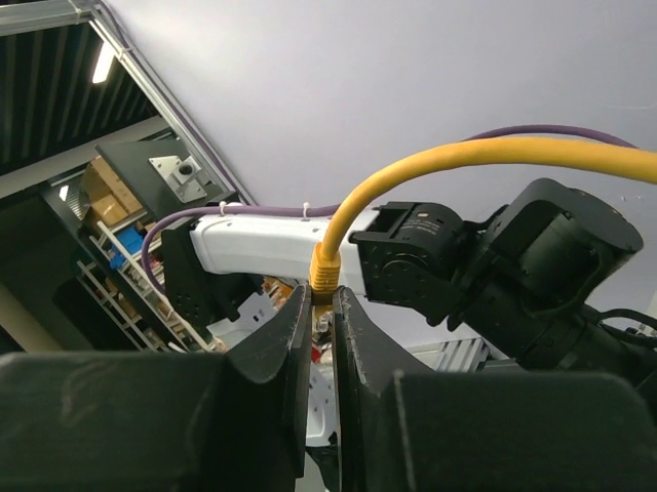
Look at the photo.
Q1. Which one is deeper in the image, the spot at (298, 120) or the spot at (417, 272)?
A1. Between the spot at (417, 272) and the spot at (298, 120), the one lying at greater depth is the spot at (298, 120).

Q2. how far away is the spot at (291, 164) from the camera in this shot
(in inches)
A2. Relative to the camera, the spot at (291, 164) sits at a depth of 29.4 inches.

Q3. What's the camera's distance to the spot at (604, 95)? (in inches)
A3. Along the camera's viewing axis, the spot at (604, 95) is 16.6 inches out.

Q4. Range to the spot at (235, 81)? (in inches)
A4. The depth at the spot at (235, 81) is 28.1 inches.

Q5. For my depth test, please say which of the spot at (427, 44) and the spot at (32, 313) is the farther object.
A5. Between the spot at (427, 44) and the spot at (32, 313), the object deeper in the scene is the spot at (32, 313).

Q6. Can you measure the spot at (32, 313) to the spot at (604, 95)? (in inches)
A6. A string stretched from the spot at (32, 313) to the spot at (604, 95) would measure 165.3 inches.

Q7. Determine the distance from the spot at (291, 164) to the spot at (427, 44). (in inches)
A7. From the spot at (291, 164) to the spot at (427, 44) it is 13.1 inches.

